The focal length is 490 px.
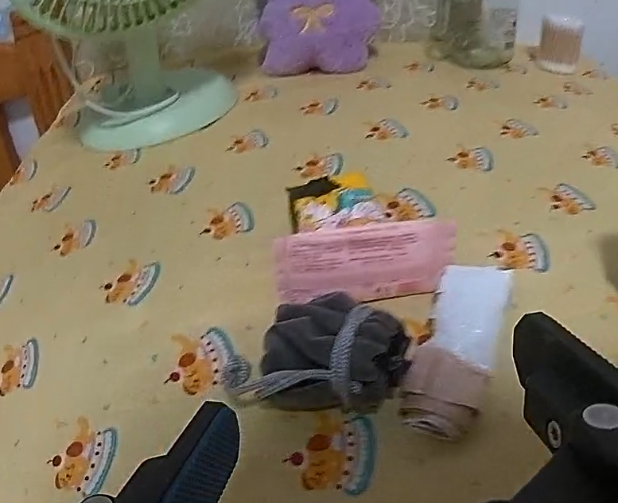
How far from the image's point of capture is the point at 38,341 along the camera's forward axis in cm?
25.4

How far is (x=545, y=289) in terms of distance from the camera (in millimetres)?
247

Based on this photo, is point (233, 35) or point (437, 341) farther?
point (233, 35)

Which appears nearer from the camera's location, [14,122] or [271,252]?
[271,252]

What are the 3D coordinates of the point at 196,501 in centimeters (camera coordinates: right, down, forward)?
(-2.5, 5.1, 9.1)

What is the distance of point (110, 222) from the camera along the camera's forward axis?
0.340m

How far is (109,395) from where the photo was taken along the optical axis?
222 millimetres

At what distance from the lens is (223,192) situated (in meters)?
0.354

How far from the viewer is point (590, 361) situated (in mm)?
77

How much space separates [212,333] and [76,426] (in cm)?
8.7

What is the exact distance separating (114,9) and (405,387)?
0.339 m

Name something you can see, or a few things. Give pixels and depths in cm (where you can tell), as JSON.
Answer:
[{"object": "small colourful packet", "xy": [331, 201], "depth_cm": 28.8}, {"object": "grey drawstring pouch", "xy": [331, 352], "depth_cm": 19.2}, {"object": "pink mask pack", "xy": [363, 260], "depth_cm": 24.0}, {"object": "white-and-beige rolled cloth", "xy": [462, 345], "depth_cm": 20.7}, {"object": "glass jar", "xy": [482, 10]}, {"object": "cotton-swab tub", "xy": [561, 43], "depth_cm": 50.9}]

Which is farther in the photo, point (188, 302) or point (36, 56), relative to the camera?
point (36, 56)

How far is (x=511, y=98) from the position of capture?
458 millimetres

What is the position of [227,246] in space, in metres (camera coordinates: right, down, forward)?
(-0.051, -0.003, 0.303)

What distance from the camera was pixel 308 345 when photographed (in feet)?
0.644

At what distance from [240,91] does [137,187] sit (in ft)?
0.638

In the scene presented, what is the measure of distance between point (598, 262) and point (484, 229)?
0.247ft
